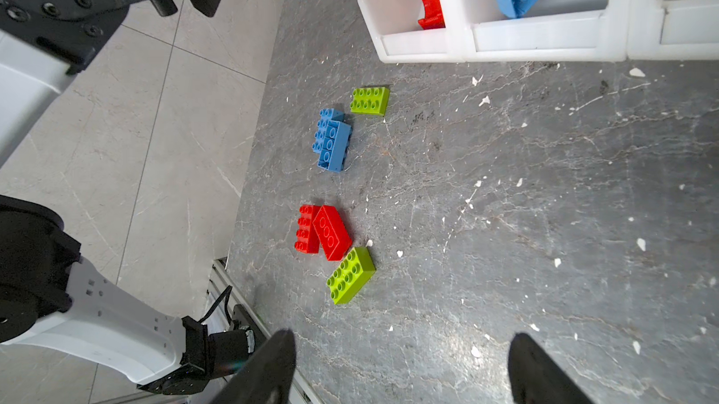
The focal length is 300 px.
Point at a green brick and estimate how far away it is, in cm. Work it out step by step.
Position in the image: (356, 269)
Opposite edges: (331, 297), (369, 254)
Span in the image = sqrt((369 - 331)^2 + (297 - 254)^2) = 57 px
Actual span ≈ 6.8 cm
Distance from the camera = focal length * actual span / span in the image = 300 * 6.8 / 57 = 35.8 cm
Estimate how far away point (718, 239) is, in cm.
16.1
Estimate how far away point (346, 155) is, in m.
0.422
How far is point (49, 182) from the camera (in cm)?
55.4
